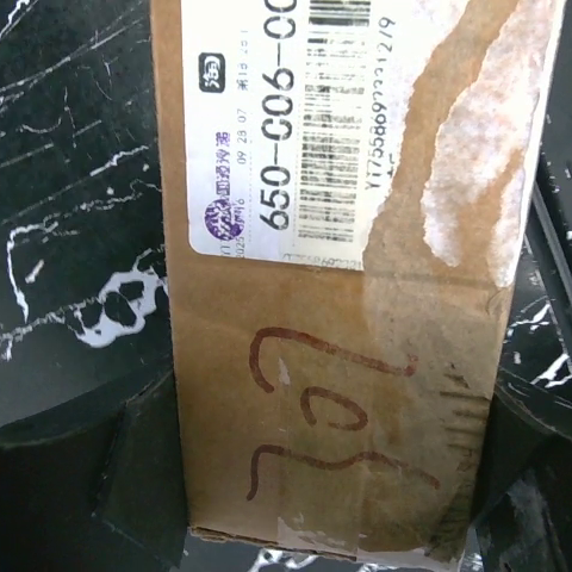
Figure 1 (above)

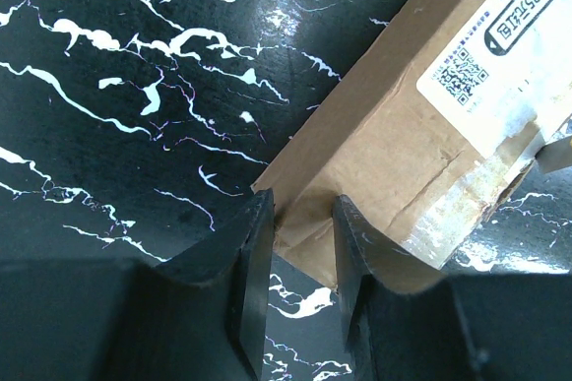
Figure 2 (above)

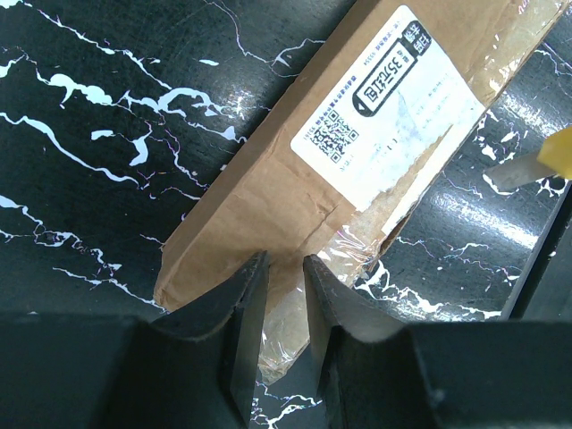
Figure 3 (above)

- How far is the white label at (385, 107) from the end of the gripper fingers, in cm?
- ~7.9 centimeters.
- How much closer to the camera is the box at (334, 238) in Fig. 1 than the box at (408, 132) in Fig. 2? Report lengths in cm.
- 5.7 centimeters.
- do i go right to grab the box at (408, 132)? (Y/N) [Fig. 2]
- Y.
